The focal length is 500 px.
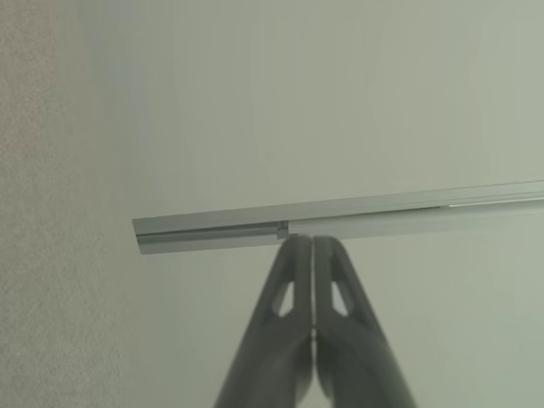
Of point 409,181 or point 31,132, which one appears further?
point 409,181

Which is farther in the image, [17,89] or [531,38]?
[531,38]

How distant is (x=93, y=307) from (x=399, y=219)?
516mm

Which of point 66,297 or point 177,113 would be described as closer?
point 66,297

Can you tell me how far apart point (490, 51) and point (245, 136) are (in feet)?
1.143

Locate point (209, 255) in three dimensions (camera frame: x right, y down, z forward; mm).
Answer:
(-95, 81, 805)

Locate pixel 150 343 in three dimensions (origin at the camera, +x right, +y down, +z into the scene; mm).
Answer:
(-101, 118, 442)

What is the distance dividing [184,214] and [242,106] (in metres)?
0.195

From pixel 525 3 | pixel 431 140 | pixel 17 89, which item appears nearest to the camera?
pixel 17 89

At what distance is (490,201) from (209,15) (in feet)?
1.562

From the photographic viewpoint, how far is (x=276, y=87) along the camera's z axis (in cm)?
67.6

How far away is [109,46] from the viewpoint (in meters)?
0.670

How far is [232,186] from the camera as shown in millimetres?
749

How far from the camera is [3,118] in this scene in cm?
25.6

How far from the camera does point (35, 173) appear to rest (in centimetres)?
28.2

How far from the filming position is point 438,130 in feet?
2.239

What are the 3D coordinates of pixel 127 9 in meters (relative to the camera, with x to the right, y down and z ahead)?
(-0.183, -0.248, 0.646)

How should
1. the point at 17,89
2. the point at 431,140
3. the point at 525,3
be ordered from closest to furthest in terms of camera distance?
the point at 17,89, the point at 525,3, the point at 431,140

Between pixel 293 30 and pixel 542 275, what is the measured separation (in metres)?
0.542

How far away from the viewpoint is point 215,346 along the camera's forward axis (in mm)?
881

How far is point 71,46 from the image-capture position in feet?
1.121

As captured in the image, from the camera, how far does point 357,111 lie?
2.232 ft

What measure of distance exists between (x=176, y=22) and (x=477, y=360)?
2.370ft
